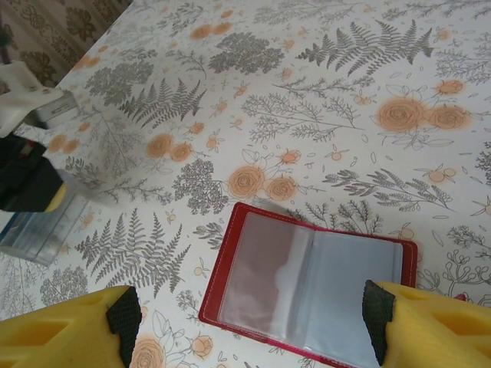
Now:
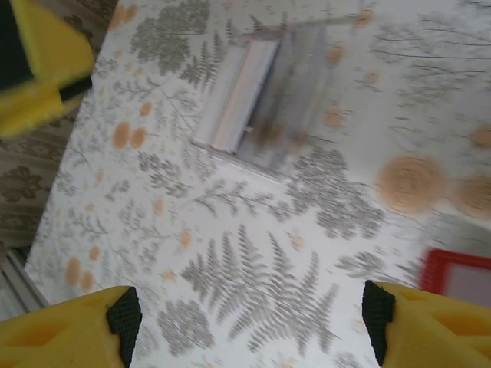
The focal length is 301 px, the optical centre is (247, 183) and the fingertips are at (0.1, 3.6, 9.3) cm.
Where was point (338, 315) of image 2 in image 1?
[186, 264]
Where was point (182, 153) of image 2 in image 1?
[105, 159]
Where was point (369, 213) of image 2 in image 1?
[220, 198]
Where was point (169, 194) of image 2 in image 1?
[85, 187]
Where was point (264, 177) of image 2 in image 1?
[161, 176]
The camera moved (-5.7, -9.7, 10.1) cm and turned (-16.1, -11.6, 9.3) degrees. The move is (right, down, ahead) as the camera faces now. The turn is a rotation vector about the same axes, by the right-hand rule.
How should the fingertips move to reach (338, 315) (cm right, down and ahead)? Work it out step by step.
In image 1: (186, 264)
Lens distortion: small
Corrected for the turn = (186, 264) rotated by (16.1, 11.6, -9.3) degrees = (255, 180)
Disparity in y = 180 - 315 = -135 px
Pixels from centre = 180 - 183 = -3 px
Depth = (focal length * move down - pixels from centre * move ahead) / disparity = (301 * (-9.7) - (-3) * 10.1) / (-135) = (-2919.7 - (-30.3)) / (-135) = -2889.4 / (-135) = 21.4 cm
Right of the camera = (x - centre x) * depth / focal length = (338 - 247) * 21.4 / 301 = 6.5 cm
Down from the camera = (y - centre y) * depth / focal length = (315 - 183) * 21.4 / 301 = 9.4 cm
From the fingertips = (right, down, depth) - fingertips = (6.5, 9.4, 21.4) - (0.1, 3.6, 9.3) = (6.4, 5.8, 12.1) cm
Would the fingertips close on that exact spot? no
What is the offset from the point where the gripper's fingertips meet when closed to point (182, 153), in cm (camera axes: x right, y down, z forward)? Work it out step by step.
In image 1: (105, 159)
Lens distortion: small
Corrected for the turn = (105, 159) rotated by (16.1, 11.6, -9.3) degrees = (160, 93)
Disparity in y = 93 - 153 = -60 px
Pixels from centre = 93 - 183 = -90 px
Depth = (focal length * move down - pixels from centre * move ahead) / disparity = (301 * (-9.7) - (-90) * 10.1) / (-60) = (-2919.7 - (-909)) / (-60) = -2010.7 / (-60) = 33.5 cm
Right of the camera = (x - centre x) * depth / focal length = (182 - 247) * 33.5 / 301 = -7.2 cm
Down from the camera = (y - centre y) * depth / focal length = (153 - 183) * 33.5 / 301 = -3.3 cm
From the fingertips = (right, down, depth) - fingertips = (-7.2, -3.3, 33.5) - (0.1, 3.6, 9.3) = (-7.3, -6.9, 24.2) cm
Would the fingertips close on that exact spot? no
